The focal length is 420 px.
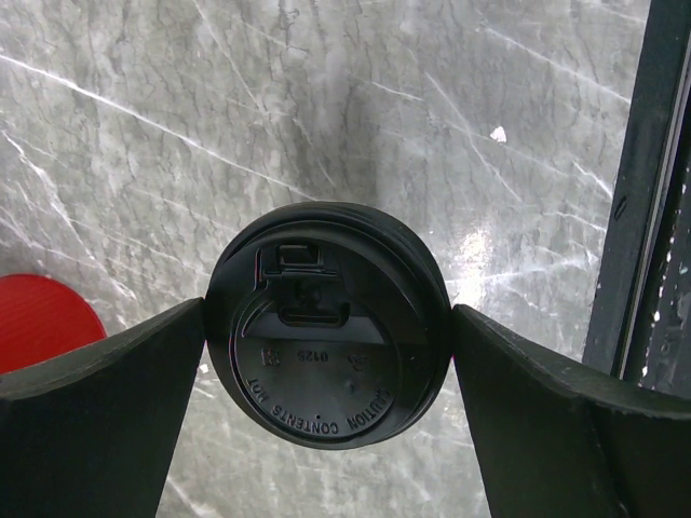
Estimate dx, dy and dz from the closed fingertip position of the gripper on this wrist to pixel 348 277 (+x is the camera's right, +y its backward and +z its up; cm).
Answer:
(0.7, 2.1, 1.3)

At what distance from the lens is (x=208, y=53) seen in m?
0.245

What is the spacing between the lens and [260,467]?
31.0cm

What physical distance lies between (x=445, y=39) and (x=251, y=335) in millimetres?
198

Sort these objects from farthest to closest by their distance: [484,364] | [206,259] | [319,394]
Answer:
[206,259] > [319,394] > [484,364]

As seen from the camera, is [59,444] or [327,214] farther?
[327,214]

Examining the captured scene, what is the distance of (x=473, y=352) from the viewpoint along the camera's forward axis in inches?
4.90

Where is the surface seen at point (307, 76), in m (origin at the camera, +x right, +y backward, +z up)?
(-0.021, -0.245, 0.108)

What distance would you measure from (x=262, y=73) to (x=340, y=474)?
0.907 feet

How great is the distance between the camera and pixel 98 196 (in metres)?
0.269

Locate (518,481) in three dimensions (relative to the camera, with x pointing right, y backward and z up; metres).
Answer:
(0.039, -0.092, -0.049)

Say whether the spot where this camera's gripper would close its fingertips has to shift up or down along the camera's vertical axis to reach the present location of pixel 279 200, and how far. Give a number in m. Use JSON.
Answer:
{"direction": "up", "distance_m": 0.056}

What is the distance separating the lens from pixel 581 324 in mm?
271

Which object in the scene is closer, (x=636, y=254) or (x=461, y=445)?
(x=636, y=254)

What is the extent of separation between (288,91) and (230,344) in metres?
0.165

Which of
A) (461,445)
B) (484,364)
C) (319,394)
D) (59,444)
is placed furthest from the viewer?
(461,445)

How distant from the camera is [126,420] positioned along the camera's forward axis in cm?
9.6

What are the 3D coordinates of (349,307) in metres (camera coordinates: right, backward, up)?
(0.002, -0.132, -0.014)

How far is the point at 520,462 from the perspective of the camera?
0.091 meters

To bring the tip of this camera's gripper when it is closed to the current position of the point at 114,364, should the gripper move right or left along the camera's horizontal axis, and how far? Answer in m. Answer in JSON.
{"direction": "left", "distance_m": 0.044}

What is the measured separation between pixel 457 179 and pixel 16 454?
0.237m

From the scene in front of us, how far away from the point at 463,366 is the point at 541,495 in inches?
2.13

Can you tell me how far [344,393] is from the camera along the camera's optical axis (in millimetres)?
139

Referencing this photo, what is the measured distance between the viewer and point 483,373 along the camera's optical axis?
11.6cm

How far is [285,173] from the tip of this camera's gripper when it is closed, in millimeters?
134

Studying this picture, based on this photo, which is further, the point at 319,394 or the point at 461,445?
the point at 461,445
